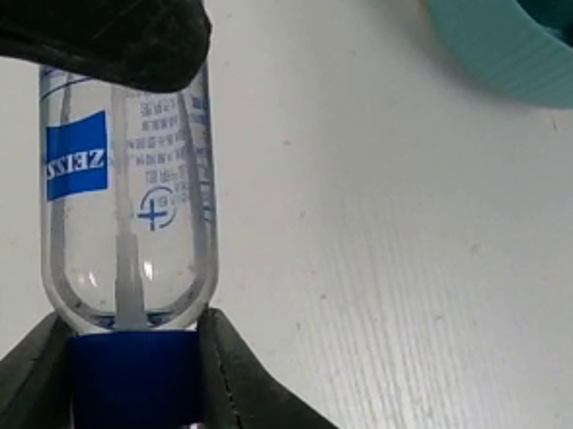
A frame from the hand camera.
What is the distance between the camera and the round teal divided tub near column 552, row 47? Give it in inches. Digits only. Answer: 13.6
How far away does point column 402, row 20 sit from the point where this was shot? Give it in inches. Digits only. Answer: 17.1
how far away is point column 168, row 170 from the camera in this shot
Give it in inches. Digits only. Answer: 5.0
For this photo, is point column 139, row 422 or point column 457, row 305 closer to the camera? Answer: point column 139, row 422
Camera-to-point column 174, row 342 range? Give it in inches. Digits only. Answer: 5.0
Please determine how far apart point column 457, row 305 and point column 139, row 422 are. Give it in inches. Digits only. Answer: 12.6
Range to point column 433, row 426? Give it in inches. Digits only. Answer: 16.2
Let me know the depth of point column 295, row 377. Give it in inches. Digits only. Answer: 15.9
